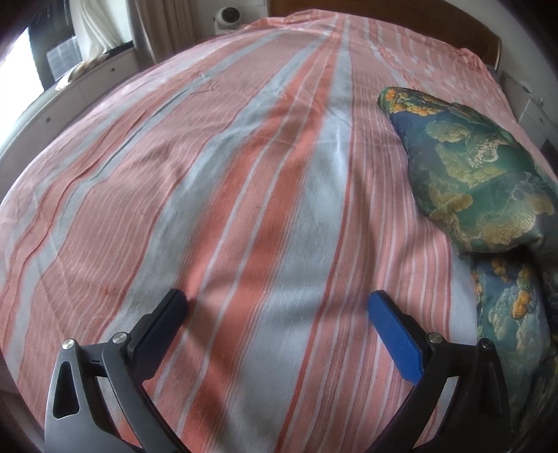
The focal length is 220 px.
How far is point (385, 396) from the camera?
3.05 inches

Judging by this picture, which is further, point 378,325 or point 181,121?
point 181,121

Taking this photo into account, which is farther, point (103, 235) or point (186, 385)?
point (103, 235)

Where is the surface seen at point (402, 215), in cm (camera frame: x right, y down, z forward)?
(8.5, -1.1, 12.9)

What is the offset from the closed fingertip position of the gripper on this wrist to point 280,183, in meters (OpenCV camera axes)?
(0.002, -0.067, 0.012)

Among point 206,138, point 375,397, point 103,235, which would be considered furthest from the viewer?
point 206,138

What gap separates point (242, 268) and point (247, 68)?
313 millimetres

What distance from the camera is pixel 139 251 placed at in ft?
0.383

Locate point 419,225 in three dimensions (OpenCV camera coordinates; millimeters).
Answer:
(97, -5, 125)

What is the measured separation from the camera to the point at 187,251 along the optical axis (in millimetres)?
119

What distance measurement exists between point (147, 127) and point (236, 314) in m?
0.220

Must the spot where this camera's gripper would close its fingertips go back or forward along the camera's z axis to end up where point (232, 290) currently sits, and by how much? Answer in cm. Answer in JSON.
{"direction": "back", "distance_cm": 2.2}

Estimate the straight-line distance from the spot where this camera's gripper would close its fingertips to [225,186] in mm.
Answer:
75

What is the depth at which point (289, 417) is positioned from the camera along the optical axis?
0.075 m

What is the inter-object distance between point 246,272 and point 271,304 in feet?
0.072

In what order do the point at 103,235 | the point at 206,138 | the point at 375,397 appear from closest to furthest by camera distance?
the point at 375,397, the point at 103,235, the point at 206,138

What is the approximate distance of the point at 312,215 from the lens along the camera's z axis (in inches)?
5.07

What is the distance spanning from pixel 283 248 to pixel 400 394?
109 millimetres

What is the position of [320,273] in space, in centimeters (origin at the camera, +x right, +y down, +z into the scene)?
(2.2, 2.2, 11.1)

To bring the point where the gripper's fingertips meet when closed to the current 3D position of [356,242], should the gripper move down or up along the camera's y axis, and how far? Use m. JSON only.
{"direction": "up", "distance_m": 0.029}

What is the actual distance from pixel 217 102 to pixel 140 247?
0.179 m

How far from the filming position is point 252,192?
0.139 meters

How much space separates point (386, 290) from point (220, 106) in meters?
0.229

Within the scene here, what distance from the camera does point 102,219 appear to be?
0.421 ft

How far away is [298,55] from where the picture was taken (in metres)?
0.298

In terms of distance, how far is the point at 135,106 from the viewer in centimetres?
22.4

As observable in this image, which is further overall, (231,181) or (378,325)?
(231,181)
